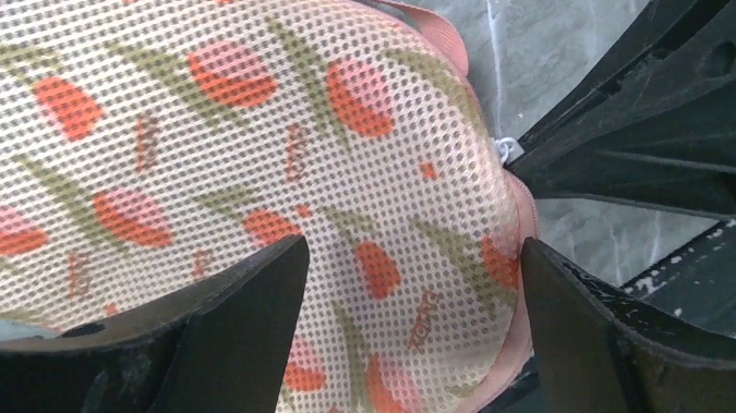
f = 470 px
After turning this image 90 degrees to the right, is the bag near (220, 112) in the top or bottom half?
A) bottom
B) top
-> B) top
To push the bag near (220, 112) aside, should the gripper travel along the left or right part of the frame?
A) right
B) left
-> B) left
